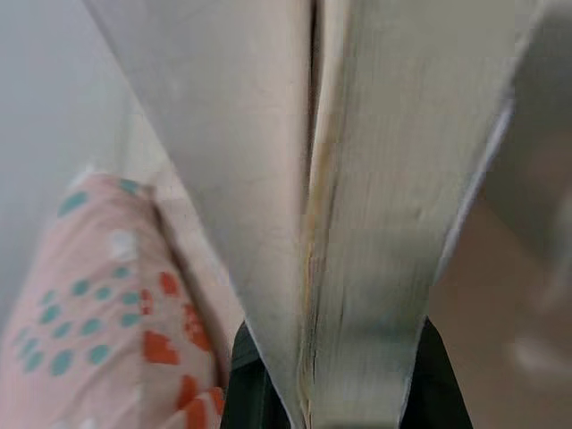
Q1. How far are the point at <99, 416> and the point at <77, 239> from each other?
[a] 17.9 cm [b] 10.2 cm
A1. a

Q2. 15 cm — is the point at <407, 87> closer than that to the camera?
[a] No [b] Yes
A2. b

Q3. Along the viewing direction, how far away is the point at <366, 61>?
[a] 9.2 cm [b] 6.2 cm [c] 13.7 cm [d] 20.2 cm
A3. b

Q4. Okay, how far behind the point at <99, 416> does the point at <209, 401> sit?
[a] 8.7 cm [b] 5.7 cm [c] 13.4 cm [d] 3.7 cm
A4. d

